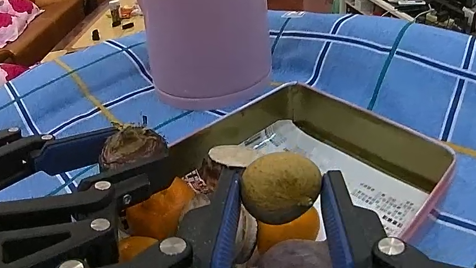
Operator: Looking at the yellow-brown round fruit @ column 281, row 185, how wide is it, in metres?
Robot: 0.027 metres, roughly.
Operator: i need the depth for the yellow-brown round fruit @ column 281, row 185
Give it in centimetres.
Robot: Depth: 11.0 centimetres.
